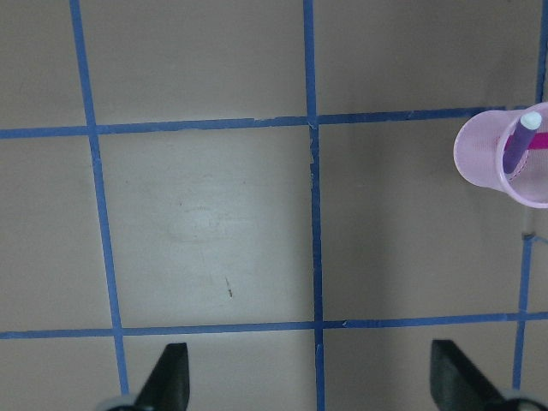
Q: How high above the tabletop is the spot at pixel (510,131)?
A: 9.8 cm.
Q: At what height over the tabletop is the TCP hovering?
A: 29.3 cm.
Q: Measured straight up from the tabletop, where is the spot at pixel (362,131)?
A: 0.0 cm.
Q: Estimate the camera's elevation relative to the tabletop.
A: 44.0 cm.
